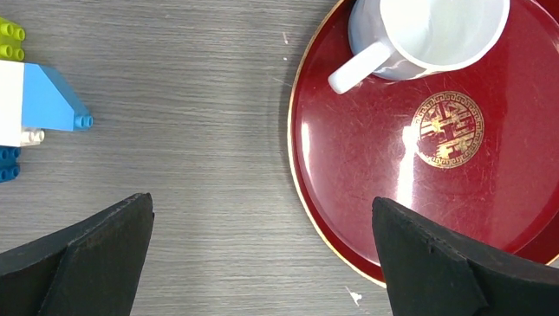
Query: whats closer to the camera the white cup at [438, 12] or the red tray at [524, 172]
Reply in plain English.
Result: Of the white cup at [438, 12] and the red tray at [524, 172], the one in front from the camera's view is the white cup.
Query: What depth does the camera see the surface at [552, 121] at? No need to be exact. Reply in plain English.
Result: The surface at [552, 121] is at a depth of 14in.
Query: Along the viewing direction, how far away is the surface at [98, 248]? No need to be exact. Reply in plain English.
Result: The z-distance from the camera to the surface at [98, 248] is 4in.
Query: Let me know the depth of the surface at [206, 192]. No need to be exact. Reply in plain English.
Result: Measured from the camera, the surface at [206, 192] is 13in away.
